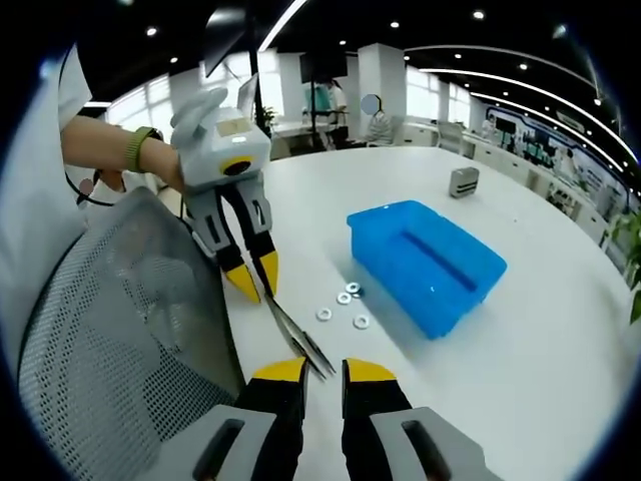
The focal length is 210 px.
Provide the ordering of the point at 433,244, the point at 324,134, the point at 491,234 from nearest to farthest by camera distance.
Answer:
1. the point at 433,244
2. the point at 491,234
3. the point at 324,134

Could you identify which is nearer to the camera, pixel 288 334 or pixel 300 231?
pixel 288 334

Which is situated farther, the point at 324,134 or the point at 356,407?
the point at 324,134

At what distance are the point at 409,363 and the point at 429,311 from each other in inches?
1.92

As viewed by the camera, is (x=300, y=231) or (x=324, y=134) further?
(x=324, y=134)

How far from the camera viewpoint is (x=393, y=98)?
117.63 inches

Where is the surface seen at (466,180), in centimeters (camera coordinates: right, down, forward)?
(33.5, -18.0, 38.8)

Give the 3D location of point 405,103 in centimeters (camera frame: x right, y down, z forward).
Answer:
(163.1, -305.8, 314.4)

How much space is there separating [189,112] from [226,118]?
0.03 m

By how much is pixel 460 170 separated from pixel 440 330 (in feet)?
1.32

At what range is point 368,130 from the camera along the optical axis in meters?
1.87

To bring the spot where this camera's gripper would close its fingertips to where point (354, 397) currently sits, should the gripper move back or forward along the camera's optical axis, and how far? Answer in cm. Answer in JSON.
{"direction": "back", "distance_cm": 5.7}

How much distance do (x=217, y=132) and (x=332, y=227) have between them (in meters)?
0.23

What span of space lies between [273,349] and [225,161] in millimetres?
160

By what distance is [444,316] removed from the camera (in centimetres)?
14.5

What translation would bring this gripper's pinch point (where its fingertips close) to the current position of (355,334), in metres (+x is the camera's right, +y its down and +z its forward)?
(0.026, 0.009, 0.060)

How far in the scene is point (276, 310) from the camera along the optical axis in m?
0.21

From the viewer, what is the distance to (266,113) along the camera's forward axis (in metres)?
2.47

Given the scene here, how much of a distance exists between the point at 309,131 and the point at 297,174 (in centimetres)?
170.3

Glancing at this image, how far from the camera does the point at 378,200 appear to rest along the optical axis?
395mm

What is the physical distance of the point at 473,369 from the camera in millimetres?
139

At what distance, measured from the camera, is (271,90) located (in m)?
3.10

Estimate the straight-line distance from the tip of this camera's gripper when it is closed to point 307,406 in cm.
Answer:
5.6

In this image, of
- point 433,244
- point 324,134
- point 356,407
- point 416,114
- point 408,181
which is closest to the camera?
point 356,407

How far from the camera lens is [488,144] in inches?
68.40

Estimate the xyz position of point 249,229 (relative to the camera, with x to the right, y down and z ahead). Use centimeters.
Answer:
(-7.2, -2.7, 19.8)

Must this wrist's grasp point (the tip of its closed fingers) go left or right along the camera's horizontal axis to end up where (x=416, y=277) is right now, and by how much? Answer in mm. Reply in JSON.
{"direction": "right", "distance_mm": 76}
